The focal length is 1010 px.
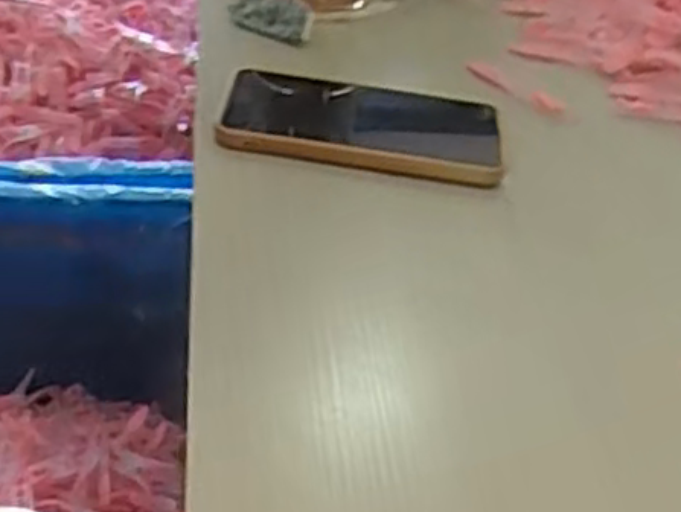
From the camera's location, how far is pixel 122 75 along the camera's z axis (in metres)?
1.21

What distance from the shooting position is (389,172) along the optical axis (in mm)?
535

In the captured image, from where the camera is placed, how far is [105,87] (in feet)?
3.87

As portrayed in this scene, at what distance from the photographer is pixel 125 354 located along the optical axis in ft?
3.70

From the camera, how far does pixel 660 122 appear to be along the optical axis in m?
0.62

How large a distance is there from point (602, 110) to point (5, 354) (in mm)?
751

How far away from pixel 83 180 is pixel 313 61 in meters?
0.48

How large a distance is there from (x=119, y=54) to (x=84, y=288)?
32.0 centimetres

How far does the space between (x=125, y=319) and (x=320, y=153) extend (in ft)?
2.06

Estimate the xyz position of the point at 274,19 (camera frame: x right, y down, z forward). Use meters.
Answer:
(-0.042, -0.151, 0.636)

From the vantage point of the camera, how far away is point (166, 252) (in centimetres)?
105.4

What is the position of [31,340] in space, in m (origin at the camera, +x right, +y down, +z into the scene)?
(-0.341, 0.092, 1.111)

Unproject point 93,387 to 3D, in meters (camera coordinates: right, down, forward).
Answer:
(-0.279, 0.148, 1.146)

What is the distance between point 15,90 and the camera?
3.693 feet

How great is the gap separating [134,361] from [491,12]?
61.4 centimetres

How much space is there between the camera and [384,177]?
1.756 feet

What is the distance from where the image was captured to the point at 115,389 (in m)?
1.14
